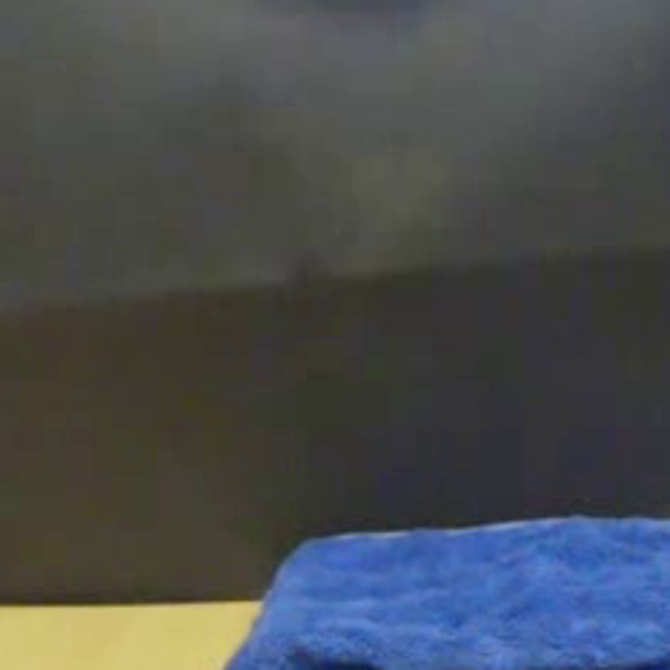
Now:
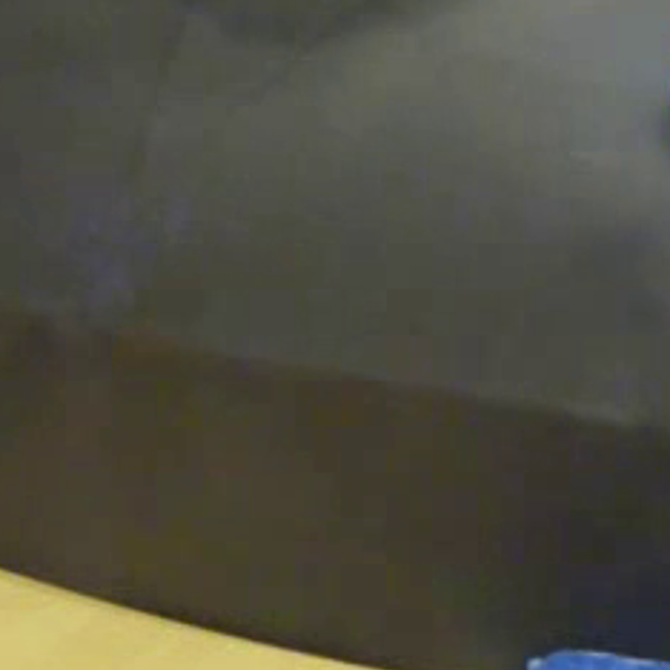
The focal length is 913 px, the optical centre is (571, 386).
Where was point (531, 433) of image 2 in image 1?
[195, 324]
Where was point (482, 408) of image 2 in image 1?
[139, 311]
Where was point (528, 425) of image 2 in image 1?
[189, 316]
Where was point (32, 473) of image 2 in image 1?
out of view
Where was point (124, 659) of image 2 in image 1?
out of view
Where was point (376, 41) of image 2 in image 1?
out of view
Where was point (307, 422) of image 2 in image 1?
out of view
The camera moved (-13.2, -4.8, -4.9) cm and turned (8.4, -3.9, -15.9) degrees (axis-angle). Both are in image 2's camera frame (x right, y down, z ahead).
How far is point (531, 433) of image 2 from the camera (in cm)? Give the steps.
Match in image 1: (195, 324)
Lens distortion: too large to triangulate
Depth ≈ 50.6 cm
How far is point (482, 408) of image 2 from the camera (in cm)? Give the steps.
Match in image 1: (139, 311)
Lens distortion: too large to triangulate
Depth ≈ 50.2 cm
